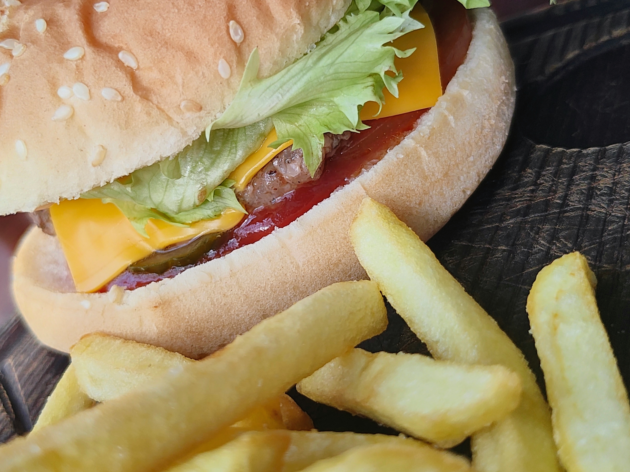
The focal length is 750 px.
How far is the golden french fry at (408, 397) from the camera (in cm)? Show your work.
Edge pixels: (299, 381), (509, 412)
Physical size ≈ 2.8 cm
Size in pixels = √((509 − 299)² + (412 − 381)²) = 212 px
Distance = focal length × physical size ÷ size in pixels = 750 × 2.8 ÷ 212 = 9.9 cm
